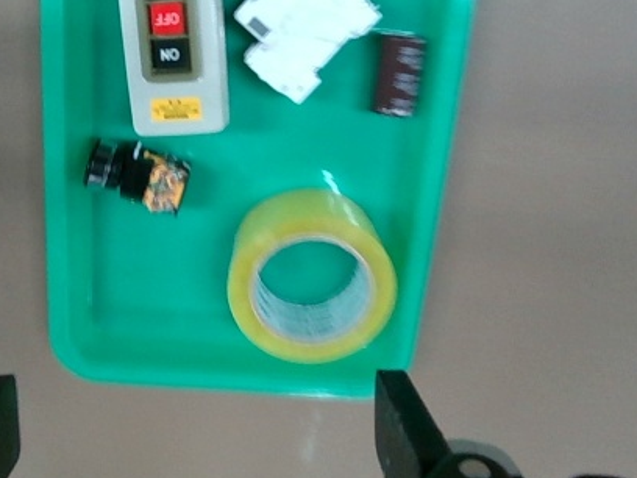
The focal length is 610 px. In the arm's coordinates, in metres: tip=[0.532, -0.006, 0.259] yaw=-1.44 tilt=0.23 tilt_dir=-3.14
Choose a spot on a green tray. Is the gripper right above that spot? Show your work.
Green tray: at (136, 280)
Spot straight below the gripper: (232, 128)
Gap right in the image ≈ -0.072 m
Gap up in the image ≈ -0.114 m
Image right, in the arm's axes = (cos(yaw), sin(yaw)) = (cos(-1.44), sin(-1.44)) = (0.130, -0.991)
Image up, in the arm's axes = (-sin(yaw), cos(yaw)) = (0.991, 0.130)
Move = gap right · image right + gap up · image up = -0.072 · (0.130, -0.991) + (-0.114) · (0.991, 0.130) = (-0.122, 0.057) m
New position = tip + move = (0.532, -0.006) + (-0.122, 0.057) = (0.410, 0.051) m
Distance to move = √((-0.122)² + 0.057²) = 0.135 m
Lined up (within 0.02 m)? 0.135 ≥ 0.02, so no
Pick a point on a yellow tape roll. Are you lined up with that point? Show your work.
Yellow tape roll: at (314, 331)
Spot straight below the gripper: (232, 128)
Gap right in the image ≈ 0.056 m
Gap up in the image ≈ -0.135 m
Image right, in the arm's axes = (cos(yaw), sin(yaw)) = (cos(-1.44), sin(-1.44)) = (0.130, -0.991)
Image up, in the arm's axes = (-sin(yaw), cos(yaw)) = (0.991, 0.130)
Move = gap right · image right + gap up · image up = 0.056 · (0.130, -0.991) + (-0.135) · (0.991, 0.130) = (-0.127, -0.073) m
New position = tip + move = (0.532, -0.006) + (-0.127, -0.073) = (0.405, -0.079) m
Distance to move = √((-0.127)² + (-0.073)²) = 0.146 m
Lined up (within 0.02 m)? 0.146 ≥ 0.02, so no
